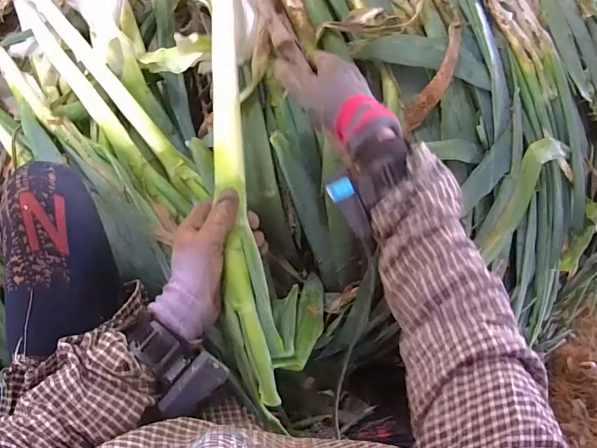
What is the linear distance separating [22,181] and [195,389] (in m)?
0.239

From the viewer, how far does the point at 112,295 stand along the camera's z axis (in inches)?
14.89

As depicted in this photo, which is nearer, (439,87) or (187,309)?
(187,309)

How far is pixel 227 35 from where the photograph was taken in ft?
1.537

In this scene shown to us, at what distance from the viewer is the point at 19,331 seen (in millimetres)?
309

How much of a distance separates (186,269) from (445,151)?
33.6 centimetres

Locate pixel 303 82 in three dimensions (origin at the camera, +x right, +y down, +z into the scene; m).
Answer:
(0.009, -0.143, 0.429)

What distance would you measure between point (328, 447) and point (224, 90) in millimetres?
363

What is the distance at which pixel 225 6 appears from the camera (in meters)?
0.478

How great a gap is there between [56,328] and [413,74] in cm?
51.1

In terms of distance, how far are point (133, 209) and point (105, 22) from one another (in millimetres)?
304

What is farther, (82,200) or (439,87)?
(439,87)

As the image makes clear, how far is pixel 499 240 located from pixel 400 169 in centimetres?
25.7

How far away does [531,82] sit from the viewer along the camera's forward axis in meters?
0.558

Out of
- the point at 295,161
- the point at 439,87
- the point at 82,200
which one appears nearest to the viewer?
the point at 82,200

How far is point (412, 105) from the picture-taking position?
0.535 meters

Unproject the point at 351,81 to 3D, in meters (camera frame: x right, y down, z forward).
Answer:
(0.059, -0.145, 0.435)

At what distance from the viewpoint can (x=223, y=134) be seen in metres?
0.436

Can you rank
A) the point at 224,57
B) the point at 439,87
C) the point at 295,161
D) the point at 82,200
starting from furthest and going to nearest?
the point at 295,161 > the point at 439,87 > the point at 224,57 > the point at 82,200

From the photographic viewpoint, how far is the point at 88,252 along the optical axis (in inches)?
13.74

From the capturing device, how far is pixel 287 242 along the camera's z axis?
605mm

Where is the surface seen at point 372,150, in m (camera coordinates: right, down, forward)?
(0.071, -0.067, 0.404)
